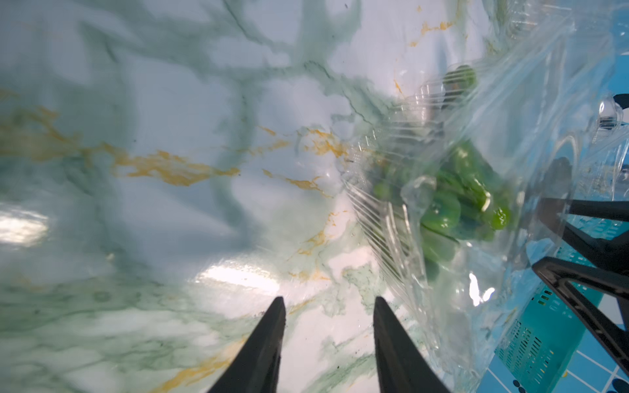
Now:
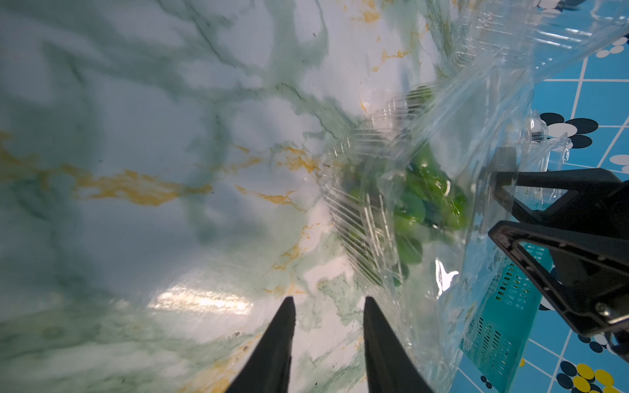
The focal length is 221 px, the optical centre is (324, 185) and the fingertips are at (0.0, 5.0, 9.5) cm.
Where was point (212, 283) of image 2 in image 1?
[239, 263]
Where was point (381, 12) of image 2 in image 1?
out of view
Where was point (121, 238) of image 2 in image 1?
[156, 215]
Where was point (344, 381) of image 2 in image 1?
[366, 367]
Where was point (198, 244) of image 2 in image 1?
[226, 225]
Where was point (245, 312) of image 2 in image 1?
[270, 294]
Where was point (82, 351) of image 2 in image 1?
[126, 315]
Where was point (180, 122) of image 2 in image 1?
[207, 103]
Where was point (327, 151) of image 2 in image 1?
[357, 135]
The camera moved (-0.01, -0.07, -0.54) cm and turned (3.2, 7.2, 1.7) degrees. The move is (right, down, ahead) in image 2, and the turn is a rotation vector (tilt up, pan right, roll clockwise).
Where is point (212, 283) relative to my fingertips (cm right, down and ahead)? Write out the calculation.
Match in image 1: (239, 263)
Lens distortion: small
With the camera's turn undone = (239, 263) rotated by (-3.2, -7.2, -1.7) degrees = (206, 286)
Shift in x = 206 - 212 = -6 px, too small to triangulate
Estimated depth: about 10.6 cm
Right of the camera: about -5.4 cm
Down from the camera: about 4.5 cm
From the fingertips = (right, down, depth) - fingertips = (-5.4, 4.5, 10.6) - (0.0, 5.0, 9.5) = (-5.4, -0.5, 1.1) cm
Would the fingertips close on that exact spot? no
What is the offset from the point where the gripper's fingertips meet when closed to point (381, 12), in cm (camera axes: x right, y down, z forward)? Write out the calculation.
Match in image 1: out of view, so can't triangulate
Estimated depth: about 13.9 cm
Right of the camera: about 3.6 cm
Down from the camera: about -10.2 cm
From the fingertips = (right, down, depth) - fingertips = (3.6, -10.2, 13.9) - (0.0, 5.0, 9.5) = (3.6, -15.2, 4.4) cm
Would the fingertips close on that exact spot? no
